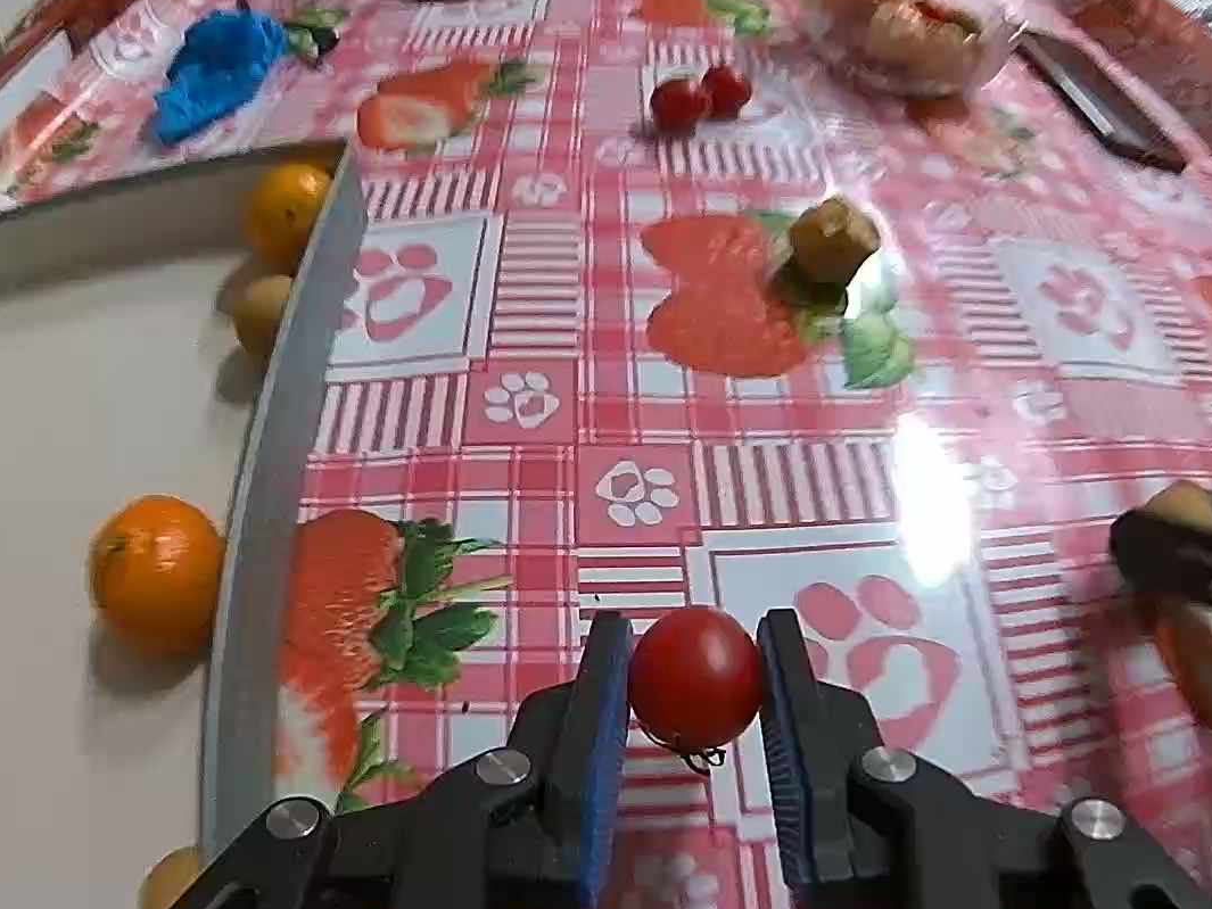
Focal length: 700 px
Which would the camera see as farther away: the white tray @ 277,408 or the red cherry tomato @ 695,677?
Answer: The white tray.
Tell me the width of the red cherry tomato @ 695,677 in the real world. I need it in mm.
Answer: Around 22 mm.
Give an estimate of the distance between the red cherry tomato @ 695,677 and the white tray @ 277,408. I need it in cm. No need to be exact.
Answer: Around 11 cm.
